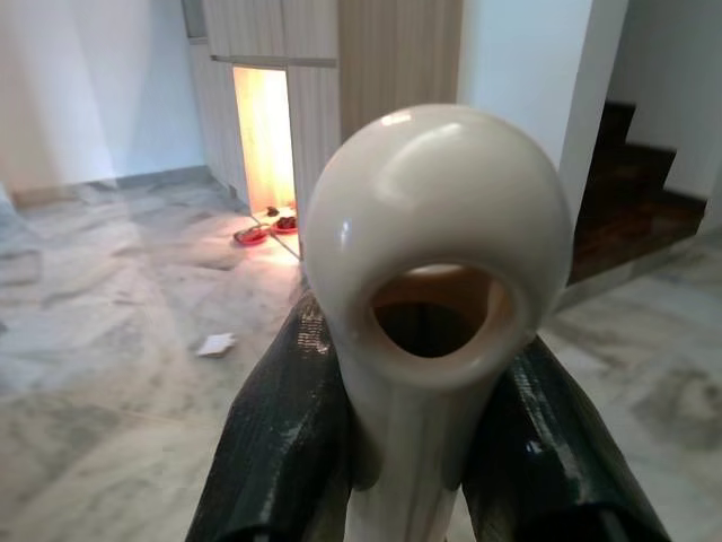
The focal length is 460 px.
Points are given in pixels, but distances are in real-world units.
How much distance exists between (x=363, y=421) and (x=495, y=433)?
2.1 cm

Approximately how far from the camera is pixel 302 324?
0.071 meters

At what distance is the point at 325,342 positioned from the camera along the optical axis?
0.223 feet

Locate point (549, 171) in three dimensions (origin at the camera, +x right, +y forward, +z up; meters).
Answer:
(0.025, 0.064, 0.014)

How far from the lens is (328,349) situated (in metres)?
0.067

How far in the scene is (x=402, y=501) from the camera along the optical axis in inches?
3.06

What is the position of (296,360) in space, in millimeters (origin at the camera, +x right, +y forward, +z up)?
(-10, 66, -13)

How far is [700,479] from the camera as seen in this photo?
36.39 inches

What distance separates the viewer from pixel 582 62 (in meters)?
1.088

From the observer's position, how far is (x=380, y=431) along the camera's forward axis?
2.54 inches

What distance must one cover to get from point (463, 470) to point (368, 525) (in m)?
0.025

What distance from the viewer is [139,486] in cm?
92.6

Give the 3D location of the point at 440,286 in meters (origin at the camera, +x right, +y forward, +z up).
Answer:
(0.010, 0.062, -0.002)

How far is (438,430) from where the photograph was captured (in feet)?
0.206
